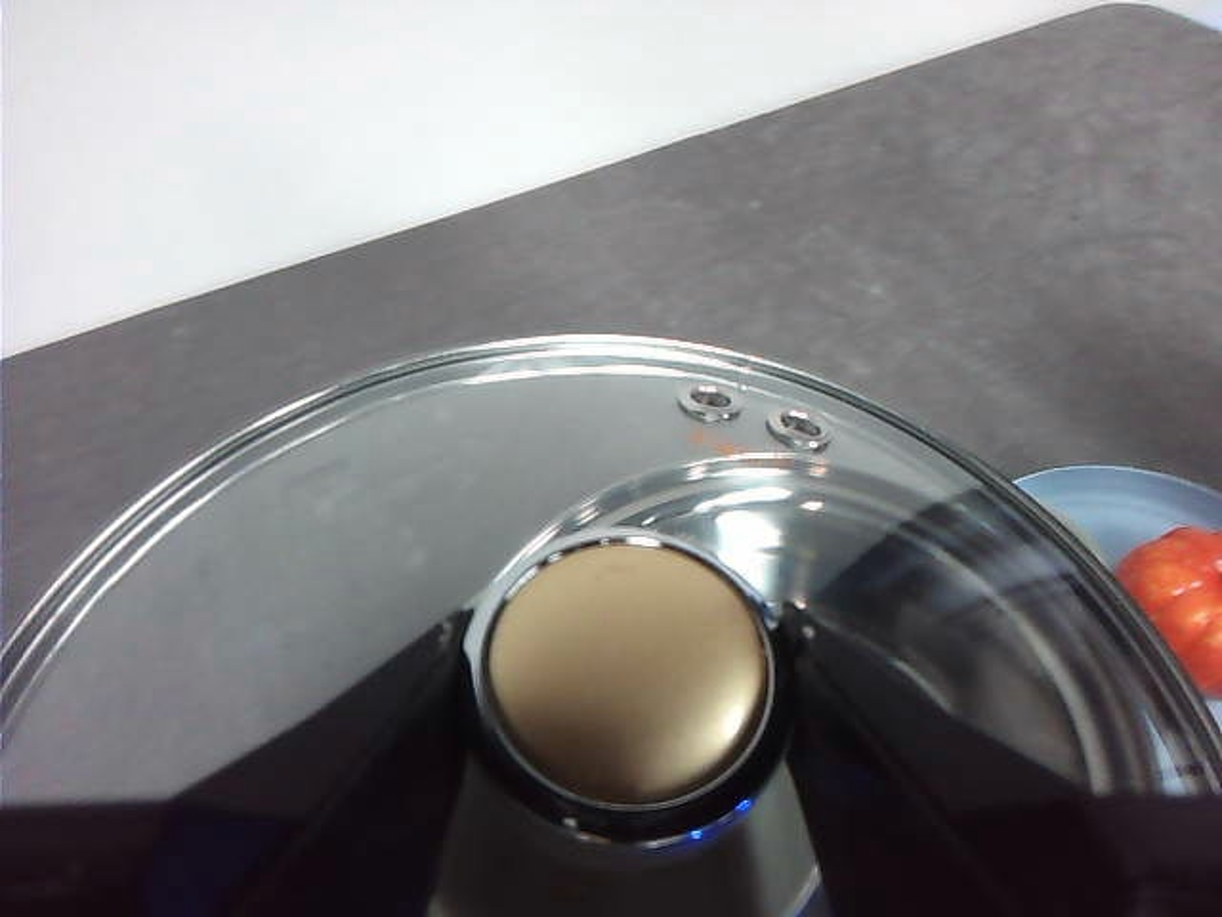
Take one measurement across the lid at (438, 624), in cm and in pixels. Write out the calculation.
True size ~ 20.3 cm
Opposite edges: (23, 624), (1144, 624)
Size in the image = 1144 - 23 = 1121 px
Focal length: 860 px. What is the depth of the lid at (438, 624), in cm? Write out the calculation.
Distance = focal length * true size / size in the image = 860 * 20.3 / 1121 = 15.6 cm
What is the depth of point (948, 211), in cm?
74.4
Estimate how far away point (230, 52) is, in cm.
61.0
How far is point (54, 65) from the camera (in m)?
0.563
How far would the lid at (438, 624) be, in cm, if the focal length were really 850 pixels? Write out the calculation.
Distance = focal length * true size / size in the image = 850 * 20.3 / 1121 = 15.4 cm
